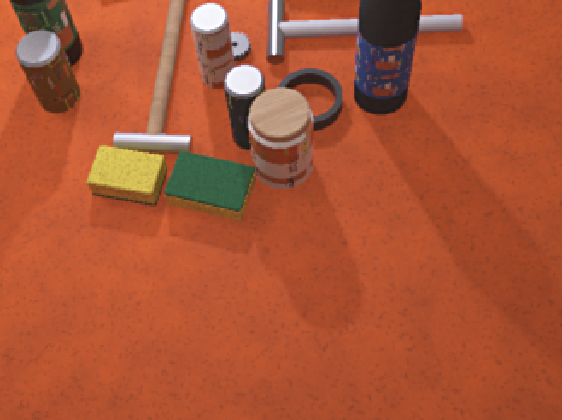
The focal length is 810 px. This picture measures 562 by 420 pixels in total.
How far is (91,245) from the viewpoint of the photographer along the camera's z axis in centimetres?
109.7

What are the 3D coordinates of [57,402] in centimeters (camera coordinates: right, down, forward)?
(-28.0, 24.1, 99.7)

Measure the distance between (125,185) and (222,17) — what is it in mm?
264

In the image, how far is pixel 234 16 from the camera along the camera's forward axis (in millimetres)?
1276

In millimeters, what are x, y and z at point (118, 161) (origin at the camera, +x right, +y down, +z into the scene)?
(-226, -68, 1115)

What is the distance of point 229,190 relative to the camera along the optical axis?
42.89 inches

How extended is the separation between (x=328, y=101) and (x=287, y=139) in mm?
197

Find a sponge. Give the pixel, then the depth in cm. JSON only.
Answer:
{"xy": [127, 175], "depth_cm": 110.4}

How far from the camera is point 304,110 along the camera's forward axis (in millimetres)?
1029

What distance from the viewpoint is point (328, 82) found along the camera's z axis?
46.73 inches

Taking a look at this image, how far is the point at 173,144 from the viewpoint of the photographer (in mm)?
1140

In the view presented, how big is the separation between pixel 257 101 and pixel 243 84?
31 millimetres

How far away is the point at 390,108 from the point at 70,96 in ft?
1.526

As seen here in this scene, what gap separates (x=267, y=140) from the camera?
1.028m

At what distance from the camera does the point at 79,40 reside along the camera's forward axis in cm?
123.7
